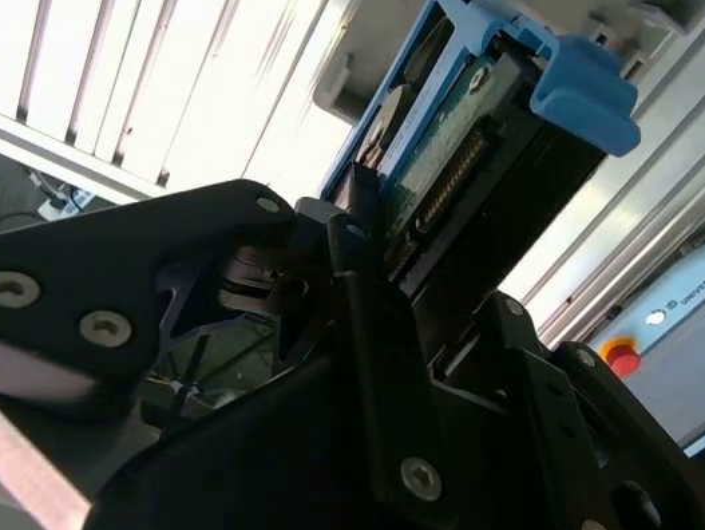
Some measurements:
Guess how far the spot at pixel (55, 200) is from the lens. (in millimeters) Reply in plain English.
The range from the camera to the spot at pixel (55, 200) is 1405 mm.
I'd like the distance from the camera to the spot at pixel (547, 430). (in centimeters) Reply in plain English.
The camera is separated from the spot at pixel (547, 430) by 8.3 cm.
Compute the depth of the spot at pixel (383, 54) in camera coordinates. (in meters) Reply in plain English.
In camera coordinates, the spot at pixel (383, 54) has a depth of 0.394 m.
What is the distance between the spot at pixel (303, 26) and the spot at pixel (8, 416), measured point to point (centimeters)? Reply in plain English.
The vector from the spot at pixel (303, 26) to the spot at pixel (8, 416) has a length of 38.6 cm.
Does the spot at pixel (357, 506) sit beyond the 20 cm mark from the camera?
no
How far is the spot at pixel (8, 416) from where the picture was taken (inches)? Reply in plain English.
The camera sees the spot at pixel (8, 416) at a depth of 2.5 in.
